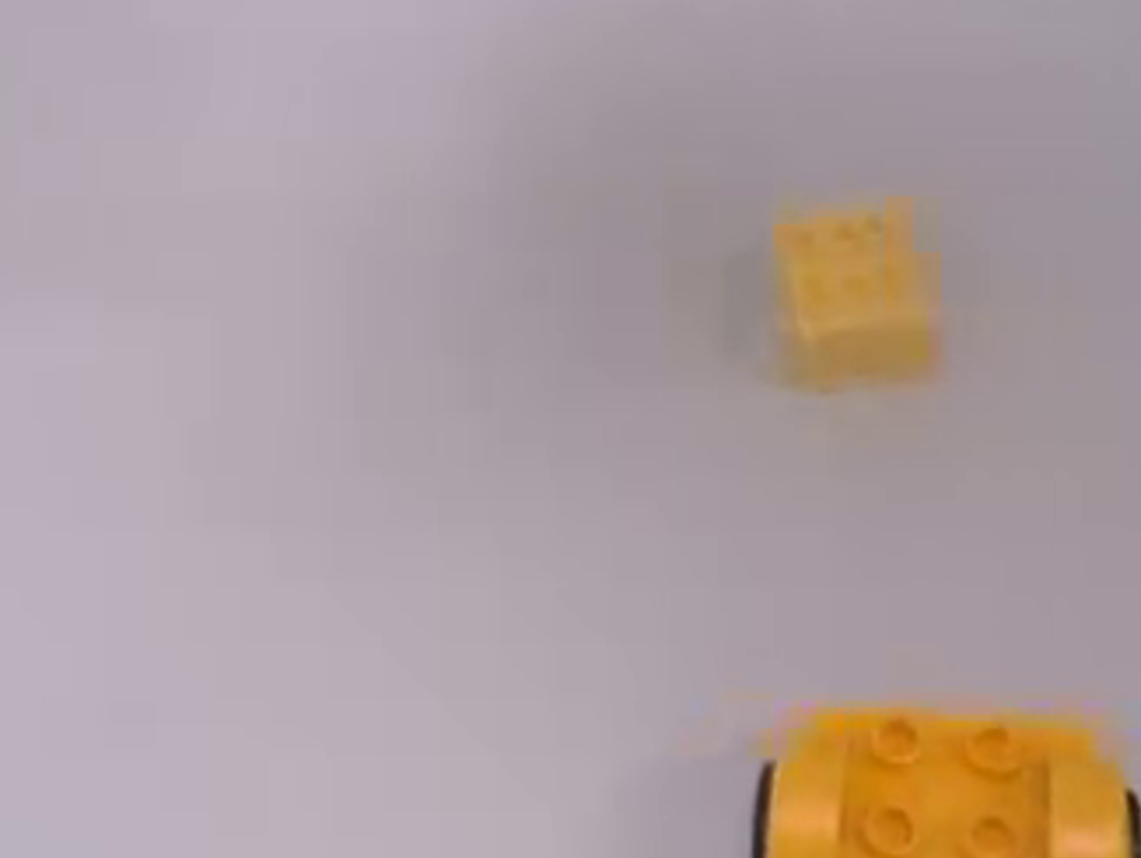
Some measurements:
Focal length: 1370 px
[request] How wide is the small yellow block, for grasping purposes?
[reply] ~3.5cm
[request] How far away does the small yellow block sit from the point where this was shot?
[reply] ~29.3cm
